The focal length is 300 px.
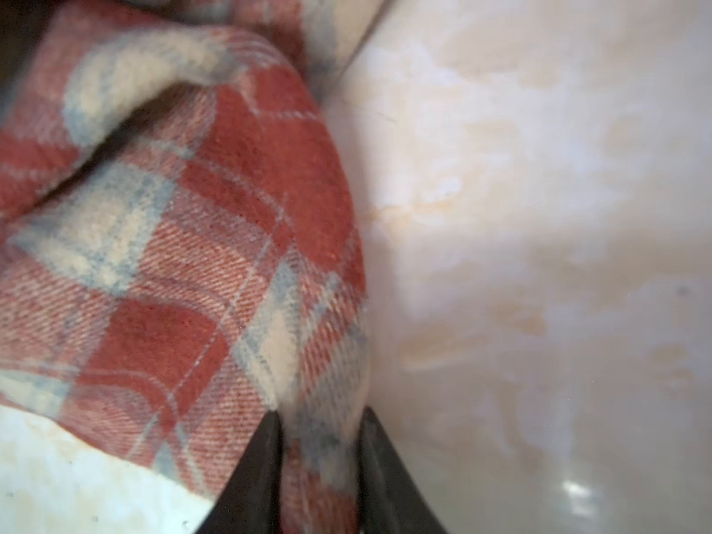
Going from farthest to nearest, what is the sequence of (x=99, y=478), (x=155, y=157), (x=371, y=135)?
(x=99, y=478) > (x=371, y=135) > (x=155, y=157)

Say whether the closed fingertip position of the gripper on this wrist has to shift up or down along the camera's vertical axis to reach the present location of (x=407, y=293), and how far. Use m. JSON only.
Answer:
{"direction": "up", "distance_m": 0.039}

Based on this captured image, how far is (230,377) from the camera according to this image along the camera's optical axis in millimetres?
98

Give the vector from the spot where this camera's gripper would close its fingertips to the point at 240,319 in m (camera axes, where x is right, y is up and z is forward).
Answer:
(-0.025, 0.030, 0.000)

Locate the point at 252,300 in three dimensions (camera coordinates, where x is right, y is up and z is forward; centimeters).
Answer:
(-3.4, -1.0, 9.4)

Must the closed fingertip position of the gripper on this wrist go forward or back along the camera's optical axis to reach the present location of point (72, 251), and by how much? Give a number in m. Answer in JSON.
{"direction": "back", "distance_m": 0.018}

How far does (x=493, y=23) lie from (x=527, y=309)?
0.077 m

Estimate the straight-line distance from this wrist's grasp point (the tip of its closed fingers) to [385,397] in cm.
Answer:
2.4

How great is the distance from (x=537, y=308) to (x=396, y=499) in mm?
58

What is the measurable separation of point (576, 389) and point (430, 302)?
0.131 ft

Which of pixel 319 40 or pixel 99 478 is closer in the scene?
pixel 319 40

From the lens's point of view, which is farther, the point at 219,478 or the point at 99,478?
the point at 99,478

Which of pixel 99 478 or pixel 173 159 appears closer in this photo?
pixel 173 159

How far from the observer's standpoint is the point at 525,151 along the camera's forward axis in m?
0.089

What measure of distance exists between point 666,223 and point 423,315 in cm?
6.0

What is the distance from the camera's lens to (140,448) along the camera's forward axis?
109 millimetres

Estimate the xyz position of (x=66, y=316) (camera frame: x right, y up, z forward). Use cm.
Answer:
(-8.9, -1.4, 8.2)

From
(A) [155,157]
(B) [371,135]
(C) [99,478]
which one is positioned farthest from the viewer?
(C) [99,478]

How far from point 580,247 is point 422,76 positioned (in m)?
0.064

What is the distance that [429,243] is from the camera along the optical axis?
0.096 m

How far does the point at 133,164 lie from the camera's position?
0.076 m

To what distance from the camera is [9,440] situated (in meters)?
0.170

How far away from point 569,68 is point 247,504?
0.412 feet

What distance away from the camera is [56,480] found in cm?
15.4

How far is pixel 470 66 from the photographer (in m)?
0.092

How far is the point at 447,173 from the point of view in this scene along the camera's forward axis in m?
0.094

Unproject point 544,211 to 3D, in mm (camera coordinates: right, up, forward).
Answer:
(50, 14, 88)
